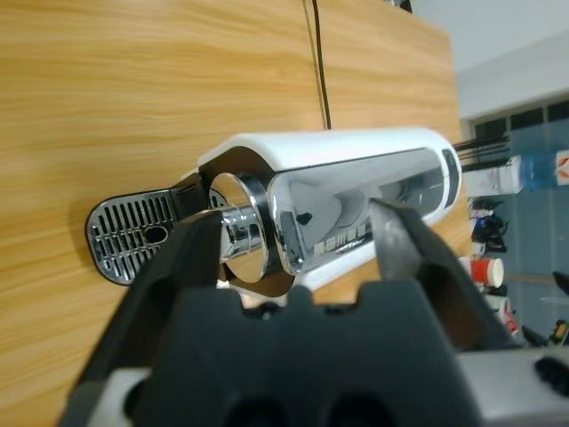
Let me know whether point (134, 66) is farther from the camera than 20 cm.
Yes.
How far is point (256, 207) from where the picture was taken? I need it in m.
From the lens, point (256, 207) is about 0.136 m away.
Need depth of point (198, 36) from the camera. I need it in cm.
Point (198, 36) sits 30.8 cm from the camera.
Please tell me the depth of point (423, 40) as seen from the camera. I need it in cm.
The estimated depth of point (423, 40) from the camera is 66.7 cm.
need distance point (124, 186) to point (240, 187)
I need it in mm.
As the crow flies, point (124, 186) to point (240, 187) is 186 mm.
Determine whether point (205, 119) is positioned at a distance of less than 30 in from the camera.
Yes.
